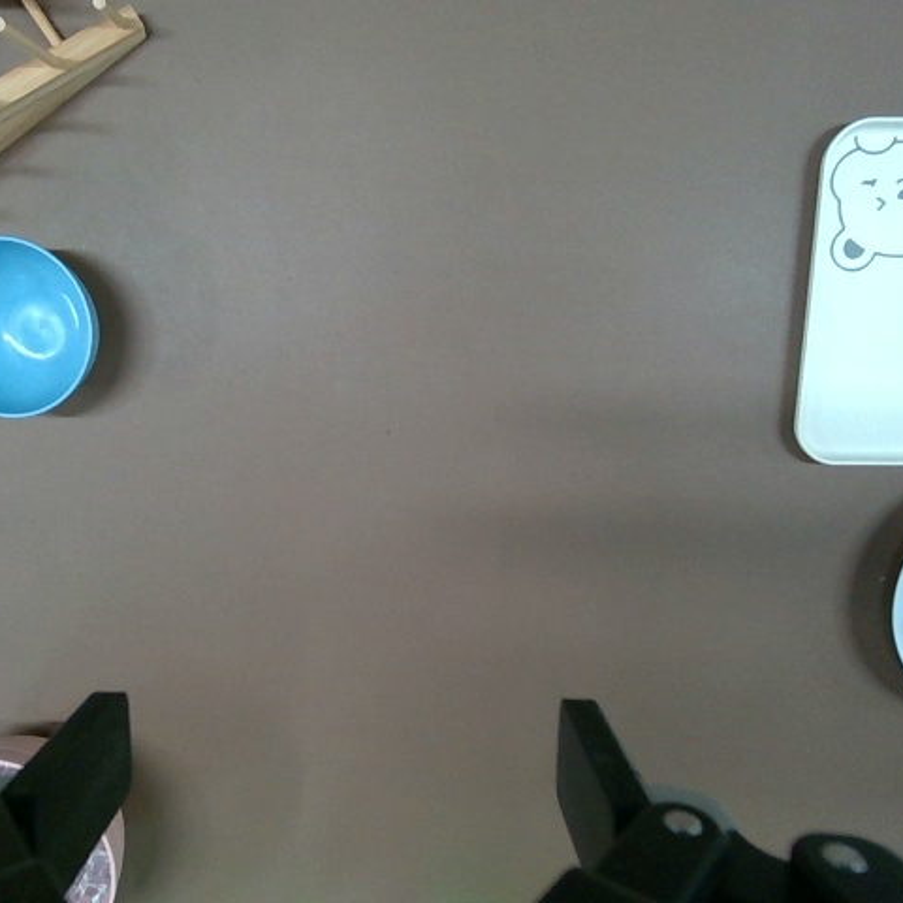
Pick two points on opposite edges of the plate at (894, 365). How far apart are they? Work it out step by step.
True size: about 26.7 cm
Opposite edges: (891, 119), (891, 463)
Size in pixels = 463 - 119 = 344 px
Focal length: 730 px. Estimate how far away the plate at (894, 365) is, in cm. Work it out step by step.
Distance = focal length * true size / size in pixels = 730 * 26.7 / 344 = 56.7 cm
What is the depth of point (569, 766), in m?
0.142
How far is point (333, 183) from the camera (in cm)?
57.2
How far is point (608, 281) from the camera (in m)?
0.579
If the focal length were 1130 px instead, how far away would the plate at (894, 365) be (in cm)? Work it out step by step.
Distance = focal length * true size / size in pixels = 1130 * 26.7 / 344 = 87.7 cm
